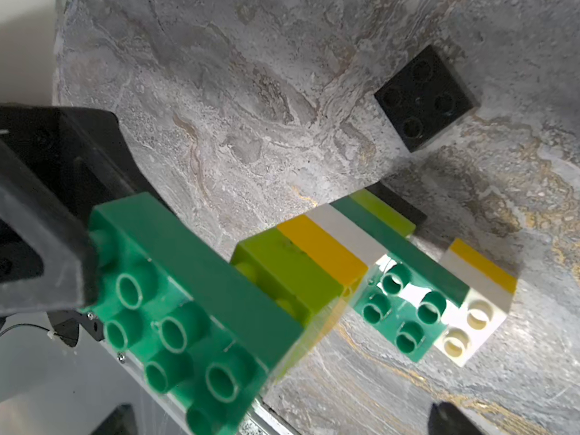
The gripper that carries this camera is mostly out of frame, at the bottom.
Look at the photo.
Robot, how far forward along the gripper's pointing direction is the dark green crosspiece at (210, 338) from your fingertips (cm)? A rough figure will do. Just the number. -> 1
How far sideways must you move the gripper to be aligned with the dark green crosspiece at (210, 338) (cm)? A rough figure will do. Just the number. Positive means right. -> -2
vertical offset of the dark green crosspiece at (210, 338) from the tool axis in the gripper's own frame (cm)? A rough figure will do. Just the number. Count up as positive. -> +2
